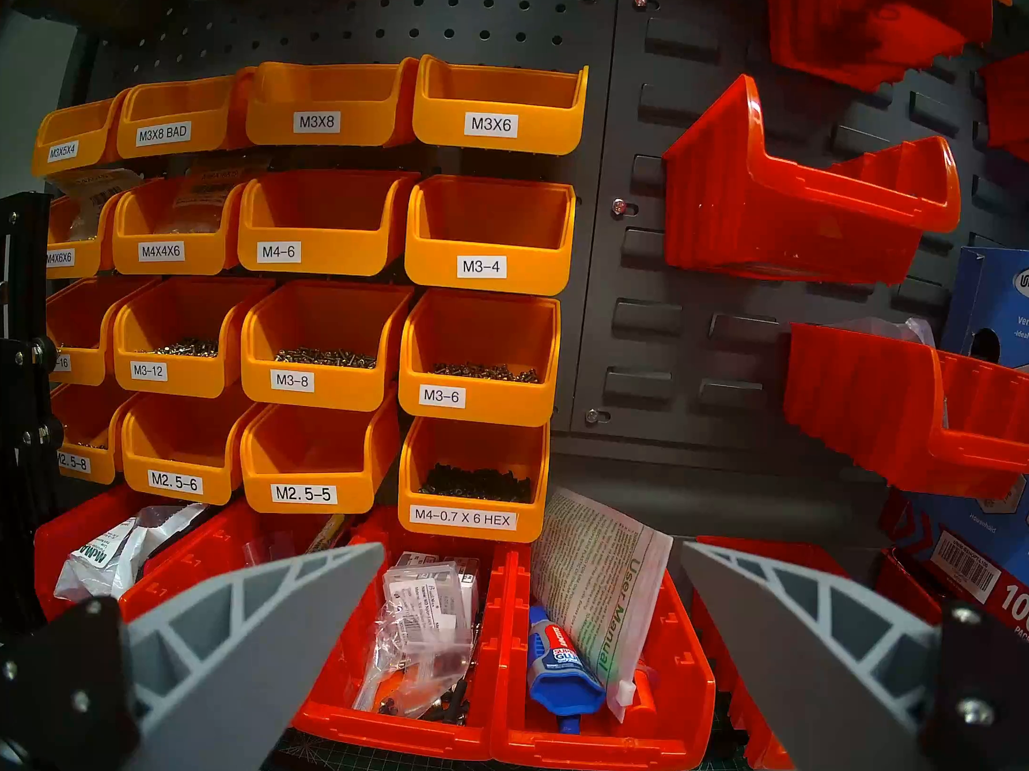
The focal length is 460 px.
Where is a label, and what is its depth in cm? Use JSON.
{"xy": [479, 122], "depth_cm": 23.0}
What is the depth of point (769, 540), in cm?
37.6
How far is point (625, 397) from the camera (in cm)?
34.5
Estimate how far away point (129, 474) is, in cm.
28.2
